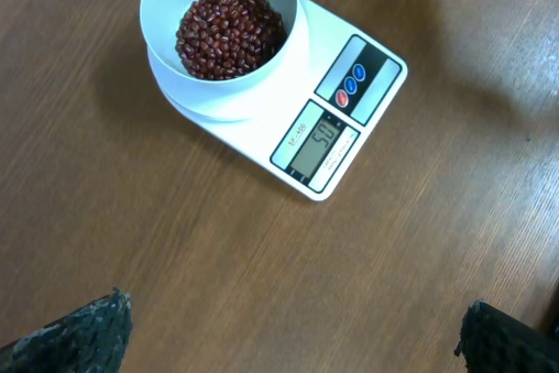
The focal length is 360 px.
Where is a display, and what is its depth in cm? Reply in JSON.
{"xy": [319, 142], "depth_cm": 31.9}
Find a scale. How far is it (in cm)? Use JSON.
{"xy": [319, 102], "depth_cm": 32.1}
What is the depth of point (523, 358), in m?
0.074
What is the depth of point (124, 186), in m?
0.341
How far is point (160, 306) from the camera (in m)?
0.326
